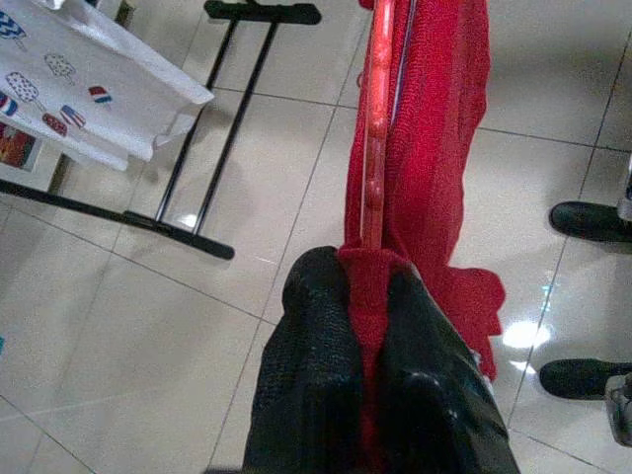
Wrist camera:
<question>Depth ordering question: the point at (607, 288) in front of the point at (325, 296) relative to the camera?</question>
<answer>no</answer>
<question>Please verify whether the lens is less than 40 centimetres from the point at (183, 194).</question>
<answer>no</answer>
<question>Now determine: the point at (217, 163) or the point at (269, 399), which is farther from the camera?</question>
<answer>point at (217, 163)</answer>
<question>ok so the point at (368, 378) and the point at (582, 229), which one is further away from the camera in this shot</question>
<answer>point at (582, 229)</answer>
